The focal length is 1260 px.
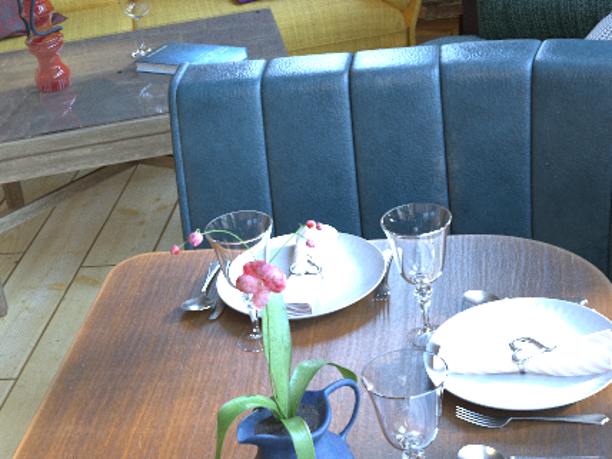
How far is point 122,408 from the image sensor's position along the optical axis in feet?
5.78

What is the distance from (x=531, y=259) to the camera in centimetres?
198

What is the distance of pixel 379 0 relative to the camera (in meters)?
4.21

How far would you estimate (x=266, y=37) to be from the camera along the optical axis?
11.8 ft

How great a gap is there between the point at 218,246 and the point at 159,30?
2.14 meters

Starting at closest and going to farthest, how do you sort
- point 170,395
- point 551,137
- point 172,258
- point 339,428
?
point 339,428 < point 170,395 < point 172,258 < point 551,137

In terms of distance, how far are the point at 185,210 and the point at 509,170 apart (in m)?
0.63

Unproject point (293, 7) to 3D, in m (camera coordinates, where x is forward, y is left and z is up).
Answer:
(4.20, 0.04, 0.74)

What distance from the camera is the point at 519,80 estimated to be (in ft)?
7.57

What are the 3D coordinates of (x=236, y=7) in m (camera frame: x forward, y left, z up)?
(4.28, 0.24, 0.76)

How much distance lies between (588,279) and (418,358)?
21.5 inches

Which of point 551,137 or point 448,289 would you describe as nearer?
point 448,289

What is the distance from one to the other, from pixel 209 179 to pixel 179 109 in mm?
147

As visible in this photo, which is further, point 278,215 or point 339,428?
point 278,215

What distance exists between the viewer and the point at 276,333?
1427 mm

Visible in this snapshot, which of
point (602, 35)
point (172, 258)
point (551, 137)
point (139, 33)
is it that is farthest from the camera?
point (139, 33)

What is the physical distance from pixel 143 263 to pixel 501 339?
659mm

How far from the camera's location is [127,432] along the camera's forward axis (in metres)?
1.71

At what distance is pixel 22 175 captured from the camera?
126 inches

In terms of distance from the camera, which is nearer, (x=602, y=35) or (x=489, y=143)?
(x=489, y=143)

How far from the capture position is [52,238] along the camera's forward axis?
378cm

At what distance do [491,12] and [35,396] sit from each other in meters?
1.53

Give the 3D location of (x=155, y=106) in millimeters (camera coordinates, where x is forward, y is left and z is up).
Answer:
(3217, 387, 316)
